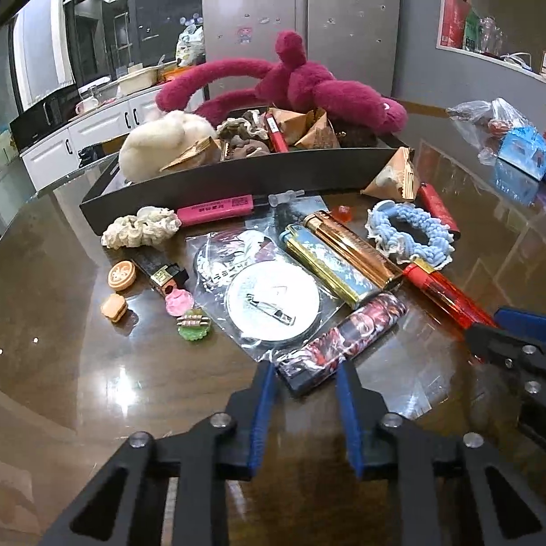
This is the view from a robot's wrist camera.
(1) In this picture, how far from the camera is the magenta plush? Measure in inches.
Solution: 8.8 inches
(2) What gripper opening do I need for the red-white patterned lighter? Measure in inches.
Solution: 0.7 inches
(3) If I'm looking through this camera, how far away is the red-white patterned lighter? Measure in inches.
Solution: 5.3 inches
